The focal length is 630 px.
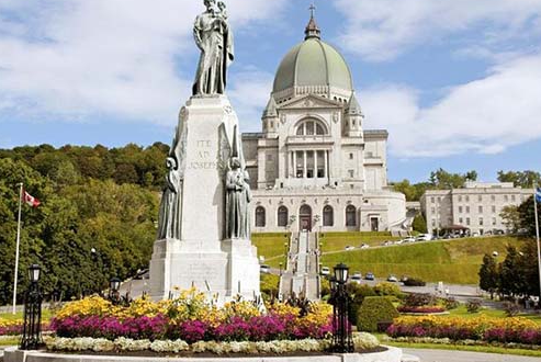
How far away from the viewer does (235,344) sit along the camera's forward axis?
39.6ft

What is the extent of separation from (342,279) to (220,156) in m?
6.02

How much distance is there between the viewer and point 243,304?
1373 centimetres

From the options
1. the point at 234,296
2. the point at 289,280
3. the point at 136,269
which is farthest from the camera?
the point at 136,269

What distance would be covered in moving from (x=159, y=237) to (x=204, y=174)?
2151 millimetres

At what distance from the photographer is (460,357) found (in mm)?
17164

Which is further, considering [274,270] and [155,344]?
[274,270]

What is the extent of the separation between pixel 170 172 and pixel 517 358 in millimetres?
10621

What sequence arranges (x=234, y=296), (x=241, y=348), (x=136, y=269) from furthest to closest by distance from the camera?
(x=136, y=269) → (x=234, y=296) → (x=241, y=348)

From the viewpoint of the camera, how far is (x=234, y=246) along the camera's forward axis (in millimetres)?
16888

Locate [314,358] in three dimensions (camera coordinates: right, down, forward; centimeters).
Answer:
(82, 331, 1183)

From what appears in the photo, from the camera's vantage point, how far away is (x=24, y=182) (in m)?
53.4

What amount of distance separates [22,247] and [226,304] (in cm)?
3535

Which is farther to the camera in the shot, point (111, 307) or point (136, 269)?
point (136, 269)

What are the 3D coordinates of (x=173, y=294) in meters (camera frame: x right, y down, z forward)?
(-2.49, 2.93, 16.26)

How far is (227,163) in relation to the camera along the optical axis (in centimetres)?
1757

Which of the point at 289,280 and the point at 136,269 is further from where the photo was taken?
the point at 136,269

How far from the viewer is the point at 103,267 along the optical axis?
56472mm

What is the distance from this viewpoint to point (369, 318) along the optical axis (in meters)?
25.3

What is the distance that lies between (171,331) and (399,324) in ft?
40.5

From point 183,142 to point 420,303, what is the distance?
24.7m

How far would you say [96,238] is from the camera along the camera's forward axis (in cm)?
5815

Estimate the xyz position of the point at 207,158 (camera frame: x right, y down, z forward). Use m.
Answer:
(-1.76, -0.63, 17.77)
